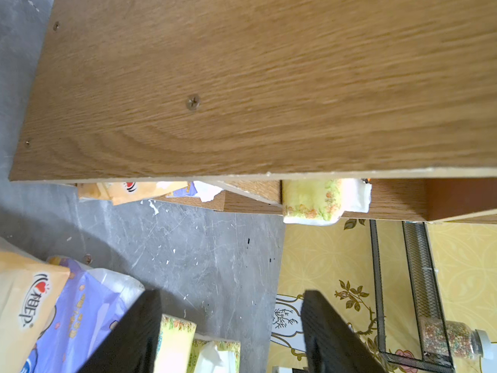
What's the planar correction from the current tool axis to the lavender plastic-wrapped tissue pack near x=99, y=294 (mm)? 101 mm left, then 93 mm down
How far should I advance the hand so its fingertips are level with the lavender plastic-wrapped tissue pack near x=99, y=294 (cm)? 7.4 cm
